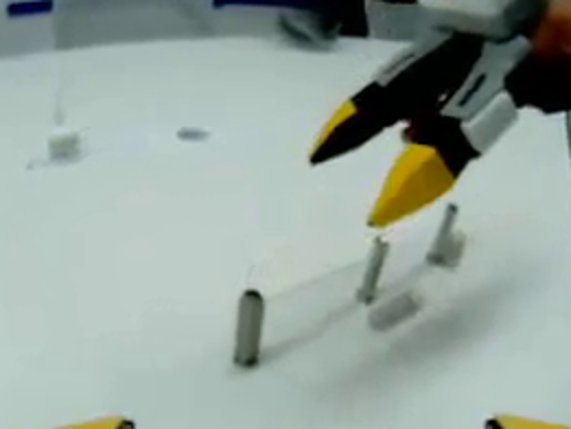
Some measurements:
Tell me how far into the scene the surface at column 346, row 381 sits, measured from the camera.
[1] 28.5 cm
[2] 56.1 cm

1

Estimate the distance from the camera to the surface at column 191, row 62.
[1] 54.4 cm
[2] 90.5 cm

2

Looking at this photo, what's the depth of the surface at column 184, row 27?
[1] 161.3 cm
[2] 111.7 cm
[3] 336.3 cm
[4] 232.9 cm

2

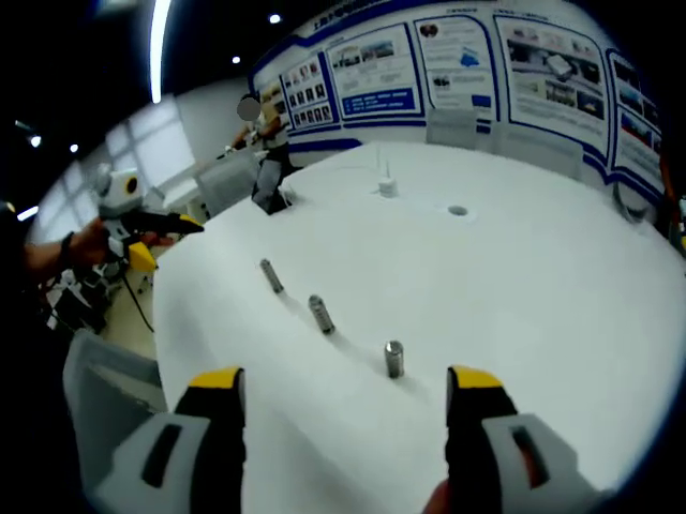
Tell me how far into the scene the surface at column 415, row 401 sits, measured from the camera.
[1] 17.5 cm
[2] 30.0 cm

1

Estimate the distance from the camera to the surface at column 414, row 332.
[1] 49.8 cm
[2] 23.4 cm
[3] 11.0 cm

2

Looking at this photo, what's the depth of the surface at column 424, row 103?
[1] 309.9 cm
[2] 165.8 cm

2

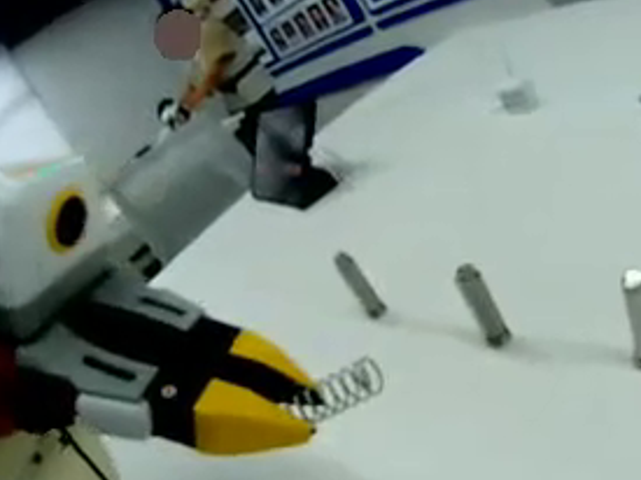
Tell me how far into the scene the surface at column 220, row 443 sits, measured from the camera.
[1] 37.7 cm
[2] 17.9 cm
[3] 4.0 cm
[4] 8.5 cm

2

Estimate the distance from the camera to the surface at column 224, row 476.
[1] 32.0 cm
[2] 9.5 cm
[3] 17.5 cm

1

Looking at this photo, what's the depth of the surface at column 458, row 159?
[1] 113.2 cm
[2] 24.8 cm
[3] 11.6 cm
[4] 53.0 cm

4

